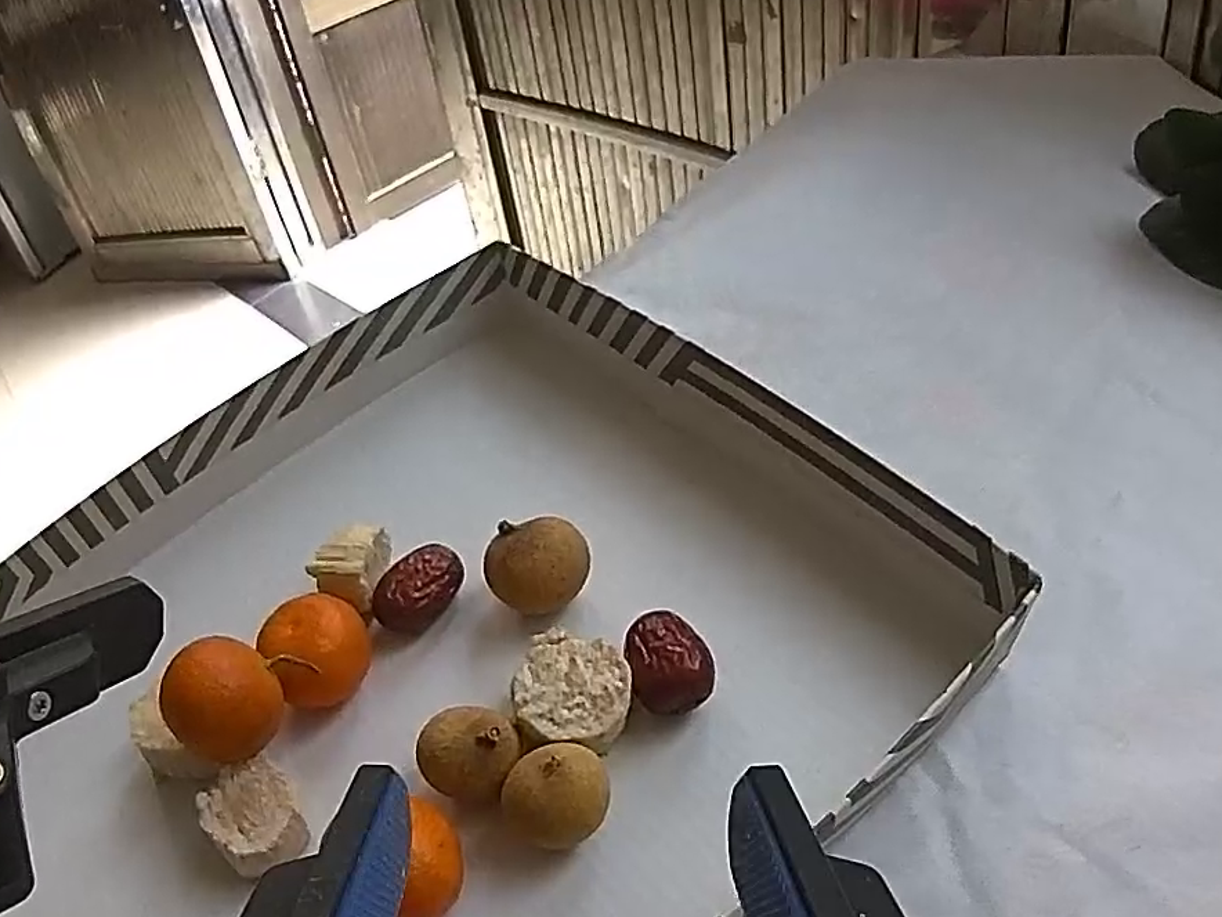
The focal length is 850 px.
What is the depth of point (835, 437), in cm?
21.5
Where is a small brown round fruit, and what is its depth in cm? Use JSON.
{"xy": [560, 787], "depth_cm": 18.3}
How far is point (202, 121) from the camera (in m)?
1.545
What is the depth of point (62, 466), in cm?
160.5
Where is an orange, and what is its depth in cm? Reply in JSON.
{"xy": [314, 643], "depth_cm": 21.4}
